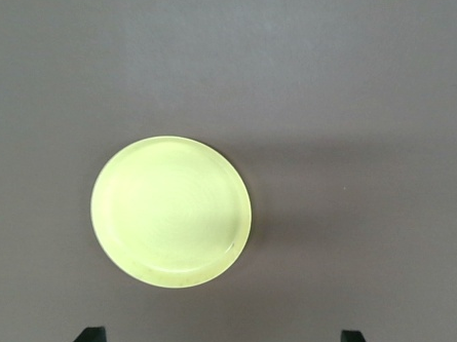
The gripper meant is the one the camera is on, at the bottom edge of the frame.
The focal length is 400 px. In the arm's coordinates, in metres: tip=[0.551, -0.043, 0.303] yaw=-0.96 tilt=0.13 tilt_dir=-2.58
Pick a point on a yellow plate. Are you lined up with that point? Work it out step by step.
Yellow plate: at (172, 202)
Spot straight below the gripper: (242, 179)
Offset right in the image ≈ -0.084 m
Offset up in the image ≈ -0.028 m
Image right, in the arm's axes = (cos(yaw), sin(yaw)) = (cos(-0.96), sin(-0.96)) = (0.574, -0.819)
Image up, in the arm's axes = (-sin(yaw), cos(yaw)) = (0.819, 0.574)
Move = offset right × image right + offset up × image up = -0.084 × (0.574, -0.819) + (-0.028) × (0.819, 0.574) = (-0.071, 0.053) m
Target = tip + move = (0.551, -0.043) + (-0.071, 0.053) = (0.480, 0.010) m
Length of the move = √((-0.071)² + 0.053²) = 0.089 m
Lined up (within 0.02 m)? 0.089 ≥ 0.02, so no
